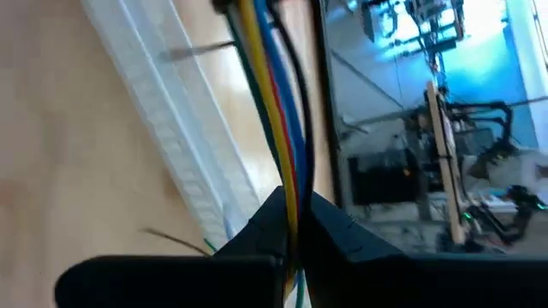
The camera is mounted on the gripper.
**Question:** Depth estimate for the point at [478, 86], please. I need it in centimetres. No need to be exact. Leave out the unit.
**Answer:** 333

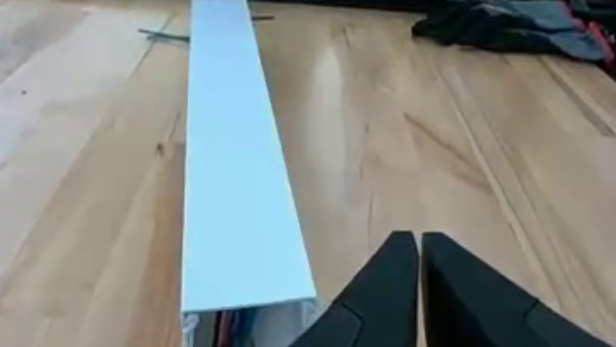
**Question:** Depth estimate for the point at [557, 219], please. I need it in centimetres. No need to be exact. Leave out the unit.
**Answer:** 33

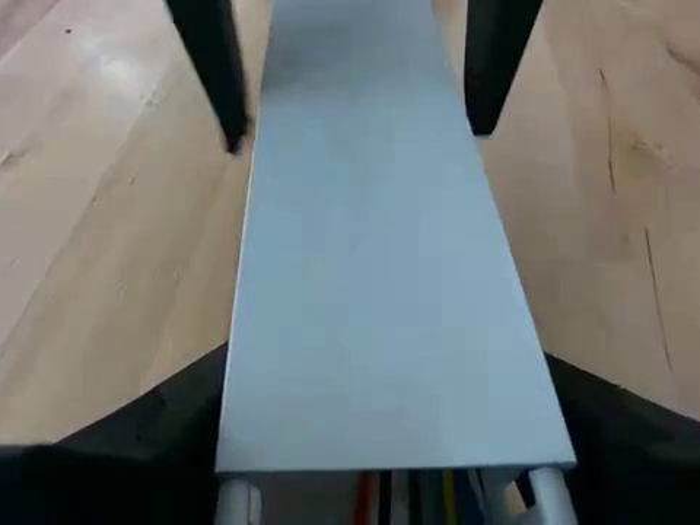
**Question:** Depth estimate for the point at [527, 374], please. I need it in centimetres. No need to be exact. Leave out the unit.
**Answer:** 8

